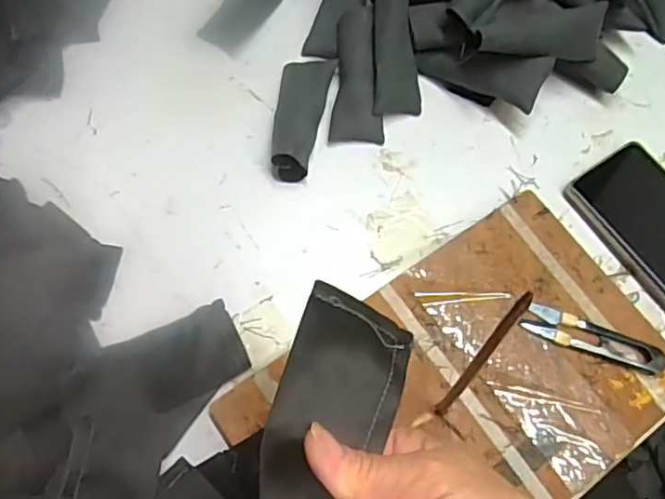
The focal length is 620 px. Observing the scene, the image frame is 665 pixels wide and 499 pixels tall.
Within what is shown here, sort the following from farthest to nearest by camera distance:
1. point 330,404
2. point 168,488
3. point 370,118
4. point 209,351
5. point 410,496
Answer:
point 370,118, point 209,351, point 168,488, point 330,404, point 410,496

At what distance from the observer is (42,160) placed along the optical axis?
1.558 feet

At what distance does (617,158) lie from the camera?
18.06 inches

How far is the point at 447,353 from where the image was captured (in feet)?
1.33

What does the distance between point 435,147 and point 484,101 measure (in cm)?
5.8

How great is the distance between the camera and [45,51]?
498mm

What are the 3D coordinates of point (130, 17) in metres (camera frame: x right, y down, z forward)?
(-0.168, -0.194, 0.527)

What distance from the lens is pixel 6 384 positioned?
1.253 feet

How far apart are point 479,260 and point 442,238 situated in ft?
0.11

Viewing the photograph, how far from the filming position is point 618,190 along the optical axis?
1.493 feet

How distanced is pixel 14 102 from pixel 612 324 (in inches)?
18.79

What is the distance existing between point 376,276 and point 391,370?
16.4 cm

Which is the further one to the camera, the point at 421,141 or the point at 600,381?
the point at 421,141

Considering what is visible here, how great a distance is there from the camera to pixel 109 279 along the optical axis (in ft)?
1.43

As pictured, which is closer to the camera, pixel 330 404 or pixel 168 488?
pixel 330 404

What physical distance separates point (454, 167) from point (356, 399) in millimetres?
259

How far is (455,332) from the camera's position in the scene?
409 millimetres

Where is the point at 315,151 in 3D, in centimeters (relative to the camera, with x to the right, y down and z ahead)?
(-1.3, -7.5, 47.5)

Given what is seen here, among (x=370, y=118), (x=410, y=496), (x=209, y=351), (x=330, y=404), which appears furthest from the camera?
(x=370, y=118)

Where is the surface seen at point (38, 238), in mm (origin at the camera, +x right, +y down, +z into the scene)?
(-197, -7, 427)

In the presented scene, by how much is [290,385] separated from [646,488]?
77.2 centimetres

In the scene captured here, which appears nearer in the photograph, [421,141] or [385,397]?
[385,397]

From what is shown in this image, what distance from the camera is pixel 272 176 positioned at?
467mm
